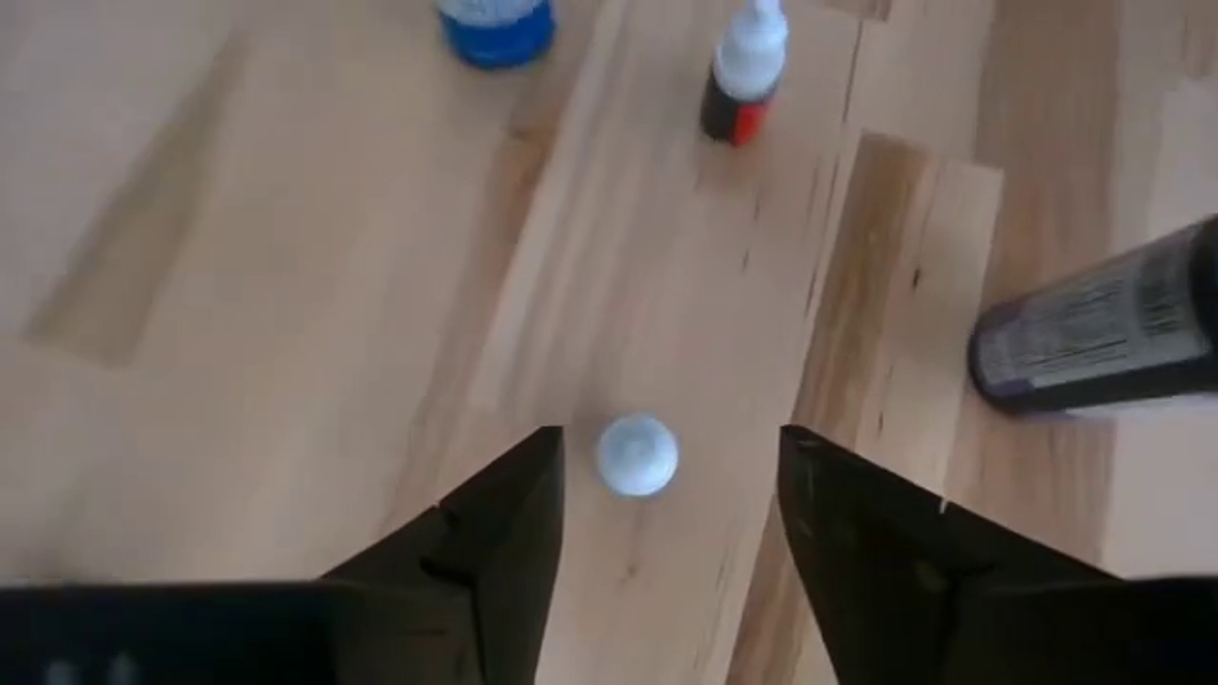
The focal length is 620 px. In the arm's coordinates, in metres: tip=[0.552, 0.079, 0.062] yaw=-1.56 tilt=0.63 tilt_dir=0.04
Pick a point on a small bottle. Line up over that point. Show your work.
Small bottle: pixel (750, 54)
Where the gripper would land: (672, 460)
Gap right in the picture ≈ 0.021 m
Gap up in the picture ≈ 0.097 m
Picture right, in the arm's axes = (cos(yaw), sin(yaw)) = (cos(-1.56), sin(-1.56)) = (0.011, -1.000)
Picture up, in the arm's axes = (-sin(yaw), cos(yaw)) = (1.000, 0.011)
Move = gap right · picture right + gap up · picture up = 0.021 · (0.011, -1.000) + 0.097 · (1.000, 0.011) = (0.097, -0.020) m
Target = tip + move = (0.552, 0.079) + (0.097, -0.020) = (0.649, 0.059) m
Length of the move = √(0.097² + (-0.020)²) = 0.099 m
Lined up already (within 0.02 m)? 0.099 ≥ 0.02, so no
